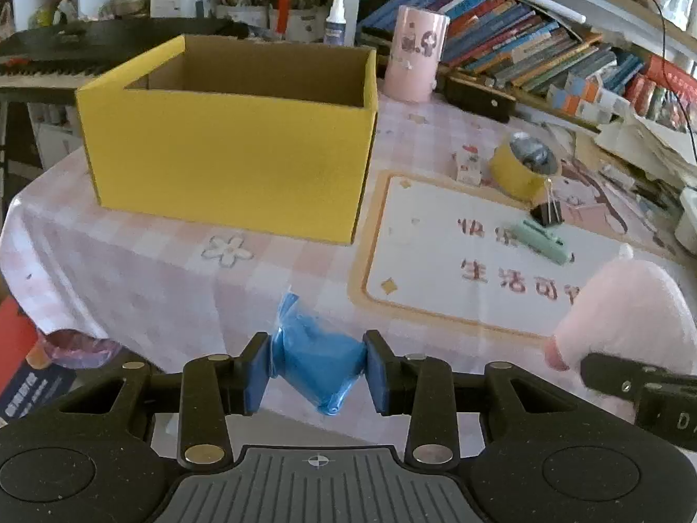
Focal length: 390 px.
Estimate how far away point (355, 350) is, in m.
0.136
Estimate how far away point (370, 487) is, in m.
0.053
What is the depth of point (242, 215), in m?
0.315
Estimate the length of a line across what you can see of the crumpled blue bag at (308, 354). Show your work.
Physical span ≈ 3.5 cm
Edges: (276, 332), (353, 385)
Span in the image = sqrt((353 - 276)^2 + (385 - 332)^2) = 93 px
